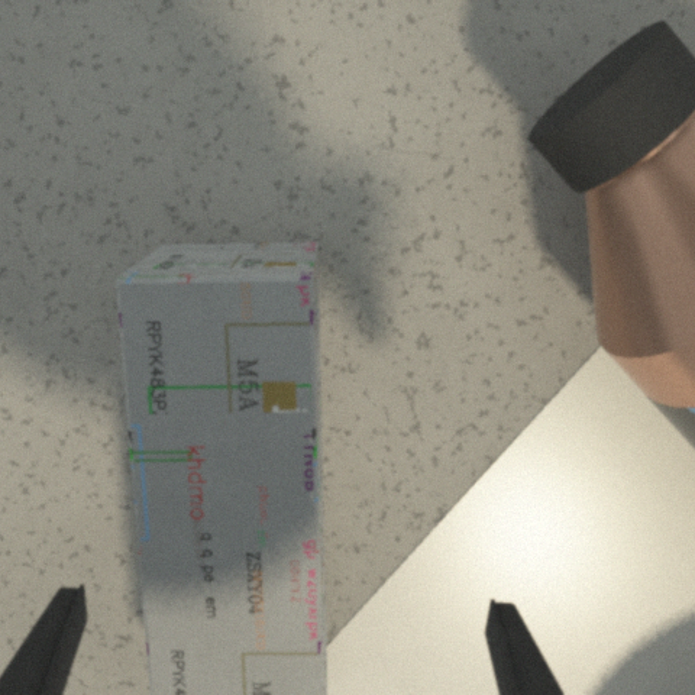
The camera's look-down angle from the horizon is 75°.
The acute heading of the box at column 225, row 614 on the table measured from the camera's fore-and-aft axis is 2°.
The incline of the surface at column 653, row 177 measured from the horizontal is 40°.
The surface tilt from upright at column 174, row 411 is 90°.
